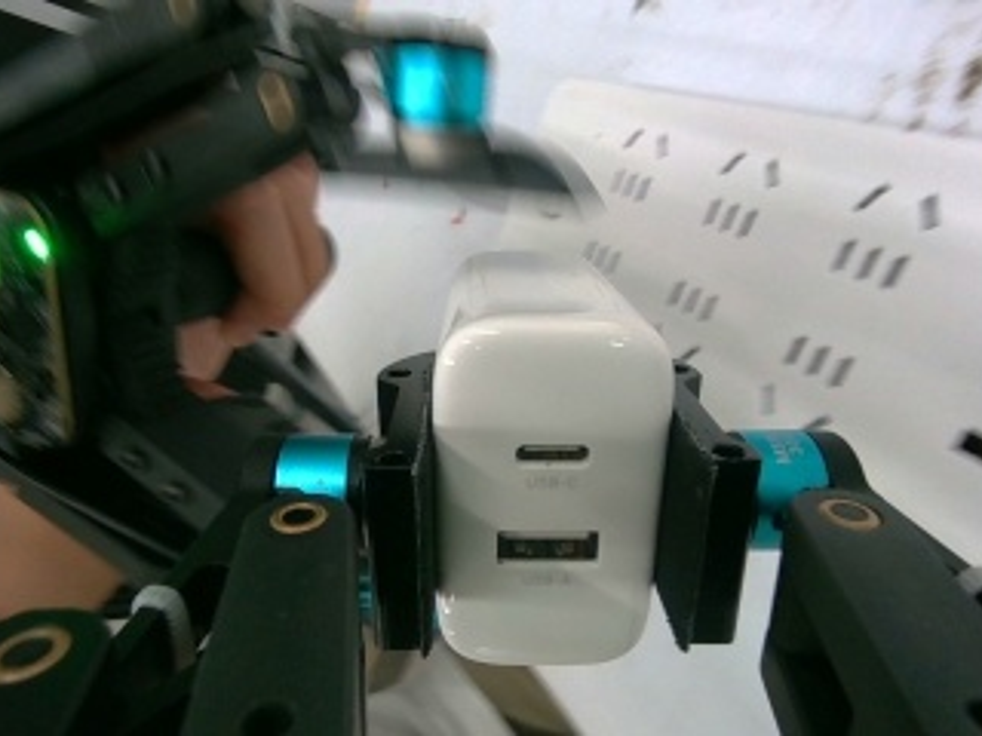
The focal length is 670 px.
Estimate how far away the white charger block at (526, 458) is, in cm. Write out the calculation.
Actual span ~ 2.9 cm
Opposite edges: (440, 458), (664, 458)
Span in pixels = 664 - 440 = 224 px
Depth = focal length * actual span / span in pixels = 670 * 2.9 / 224 = 8.7 cm
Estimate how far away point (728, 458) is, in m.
0.076
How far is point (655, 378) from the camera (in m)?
0.082
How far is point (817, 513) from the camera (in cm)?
7.0
